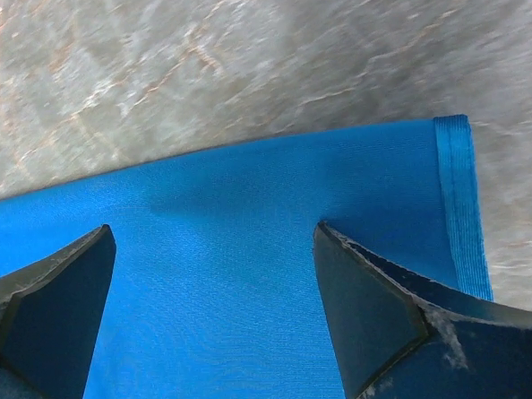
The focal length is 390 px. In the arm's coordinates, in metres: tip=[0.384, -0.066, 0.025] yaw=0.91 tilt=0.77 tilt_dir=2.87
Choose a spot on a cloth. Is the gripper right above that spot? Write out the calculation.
Cloth: pixel (212, 336)
Spot straight below the gripper: (228, 222)
Offset right in the image ≈ -0.009 m
Offset up in the image ≈ -0.057 m
Image right, in the arm's axes = (cos(yaw), sin(yaw)) = (cos(0.91), sin(0.91)) = (0.614, 0.790)
Image up, in the arm's axes = (-sin(yaw), cos(yaw)) = (-0.790, 0.614)
Move = offset right × image right + offset up × image up = -0.009 × (0.614, 0.790) + (-0.057) × (-0.790, 0.614) = (0.040, -0.042) m
Goal = tip + move = (0.384, -0.066) + (0.040, -0.042) = (0.424, -0.108) m
Distance to move = √(0.040² + (-0.042)²) = 0.058 m
Lined up (within 0.02 m)? 0.058 ≥ 0.02, so no
